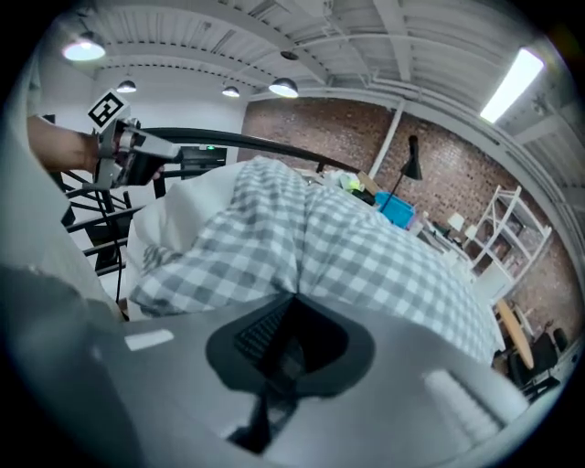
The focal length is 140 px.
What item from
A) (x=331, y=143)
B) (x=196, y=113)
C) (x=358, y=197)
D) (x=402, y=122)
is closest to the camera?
(x=358, y=197)

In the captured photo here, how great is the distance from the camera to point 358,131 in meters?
2.343

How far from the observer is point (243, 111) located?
4.579 metres

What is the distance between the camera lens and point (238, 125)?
4.861 m

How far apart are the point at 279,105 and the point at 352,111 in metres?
2.546

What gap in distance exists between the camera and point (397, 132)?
1.871 m

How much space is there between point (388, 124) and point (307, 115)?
6.695 feet

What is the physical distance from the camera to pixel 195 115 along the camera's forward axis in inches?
135.71

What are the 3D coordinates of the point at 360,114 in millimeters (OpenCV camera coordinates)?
(1371, -2336, 2209)

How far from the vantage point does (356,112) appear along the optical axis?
2.242 m

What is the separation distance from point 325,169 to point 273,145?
8.068 ft

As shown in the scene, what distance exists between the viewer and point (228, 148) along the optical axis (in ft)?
17.358

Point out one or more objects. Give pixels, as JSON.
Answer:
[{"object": "pillowcase", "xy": [347, 247]}]

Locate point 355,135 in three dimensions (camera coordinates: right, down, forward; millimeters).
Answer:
(1270, -1919, 2427)

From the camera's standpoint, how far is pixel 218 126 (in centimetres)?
433.5

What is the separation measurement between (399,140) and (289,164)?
2.836 m

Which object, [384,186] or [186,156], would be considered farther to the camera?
[186,156]

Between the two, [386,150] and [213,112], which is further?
[213,112]
